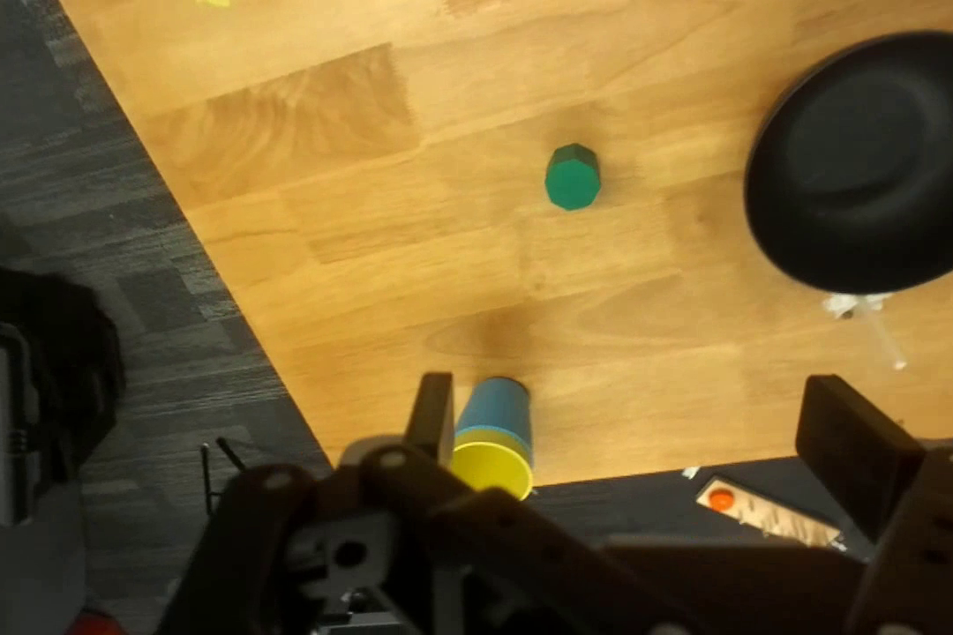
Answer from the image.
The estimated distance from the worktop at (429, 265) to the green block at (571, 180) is 16.1 cm.
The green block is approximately 3.9 cm in width.
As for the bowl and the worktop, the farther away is the worktop.
